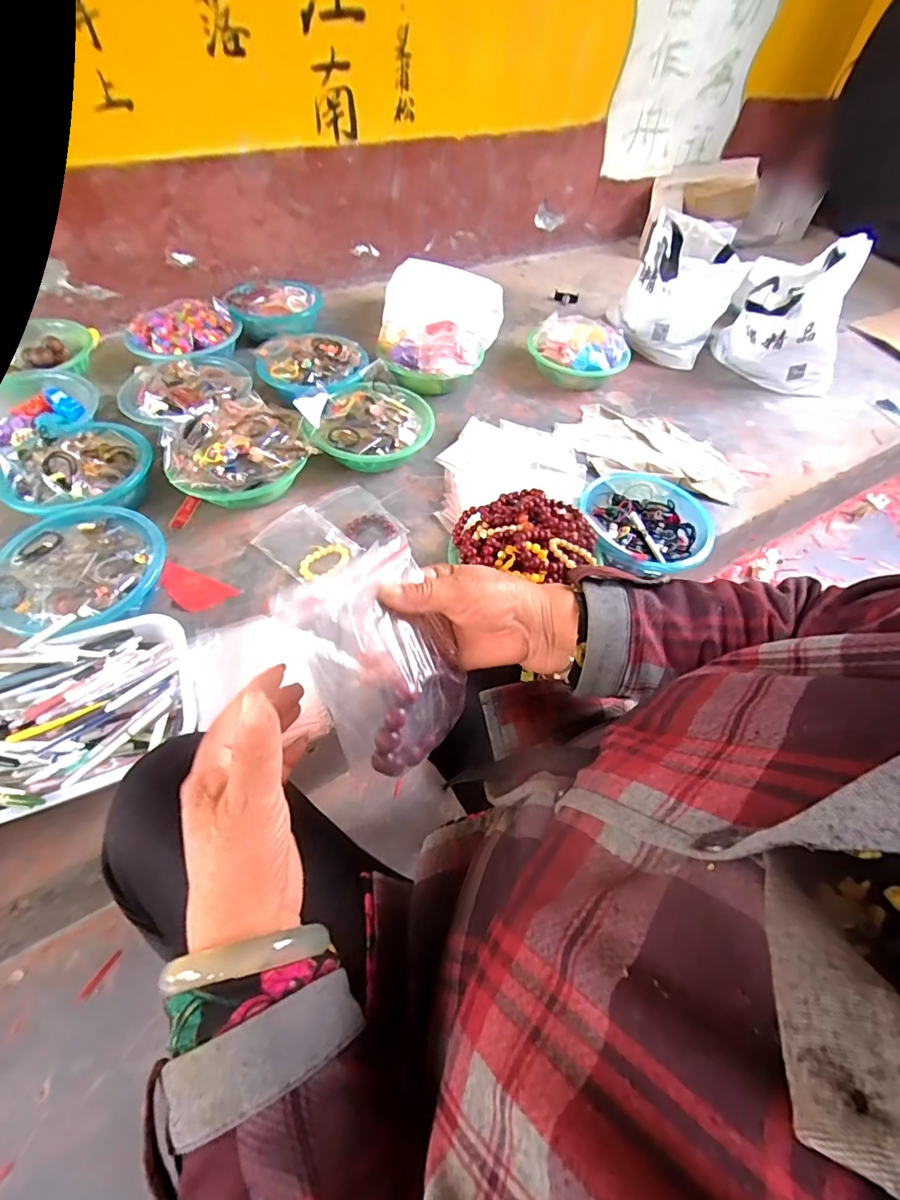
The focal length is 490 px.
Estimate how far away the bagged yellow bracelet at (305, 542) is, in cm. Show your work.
Endpoints: (274, 520), (336, 571)
Real size ≈ 13.3 cm
Size in pixels = √((336 − 274)² + (571 − 520)²) = 80 px
Distance = focal length × real size ÷ size in pixels = 490 × 13.3 ÷ 80 = 81.5 cm
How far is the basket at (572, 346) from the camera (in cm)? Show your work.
Endpoints: (528, 350), (630, 350)
Real size ≈ 24.1 cm
Size in pixels = 630 − 528 = 102 px
Distance = focal length × real size ÷ size in pixels = 490 × 24.1 ÷ 102 = 115.8 cm
